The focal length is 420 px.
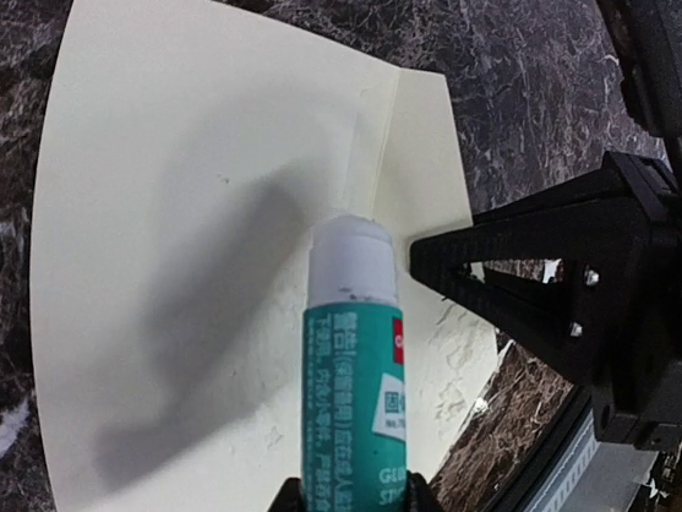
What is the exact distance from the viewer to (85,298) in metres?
0.102

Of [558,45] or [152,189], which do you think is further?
[558,45]

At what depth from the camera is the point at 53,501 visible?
0.093 m

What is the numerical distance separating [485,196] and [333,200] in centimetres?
9.2

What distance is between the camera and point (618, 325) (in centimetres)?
10.9

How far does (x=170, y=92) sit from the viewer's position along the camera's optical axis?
0.112 m

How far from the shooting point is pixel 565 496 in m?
0.301

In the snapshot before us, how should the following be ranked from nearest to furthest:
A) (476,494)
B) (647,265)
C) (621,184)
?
(647,265) < (621,184) < (476,494)

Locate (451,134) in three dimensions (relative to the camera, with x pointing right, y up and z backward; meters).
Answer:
(0.038, 0.042, -0.138)

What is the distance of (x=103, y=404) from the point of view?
0.343 ft

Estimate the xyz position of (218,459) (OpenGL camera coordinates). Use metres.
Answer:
(-0.041, -0.068, -0.125)

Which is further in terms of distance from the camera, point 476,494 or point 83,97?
point 476,494

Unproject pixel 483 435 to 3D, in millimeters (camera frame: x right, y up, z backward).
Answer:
(80, -101, -213)

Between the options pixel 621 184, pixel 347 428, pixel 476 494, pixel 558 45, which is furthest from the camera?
pixel 558 45

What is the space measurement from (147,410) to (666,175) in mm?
197

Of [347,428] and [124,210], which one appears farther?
[124,210]

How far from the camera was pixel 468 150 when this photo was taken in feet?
0.625

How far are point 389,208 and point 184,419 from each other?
10.1 cm

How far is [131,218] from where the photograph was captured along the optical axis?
4.29 inches

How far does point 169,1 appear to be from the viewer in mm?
108

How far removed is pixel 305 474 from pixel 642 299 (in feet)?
0.343

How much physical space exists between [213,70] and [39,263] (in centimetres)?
7.7
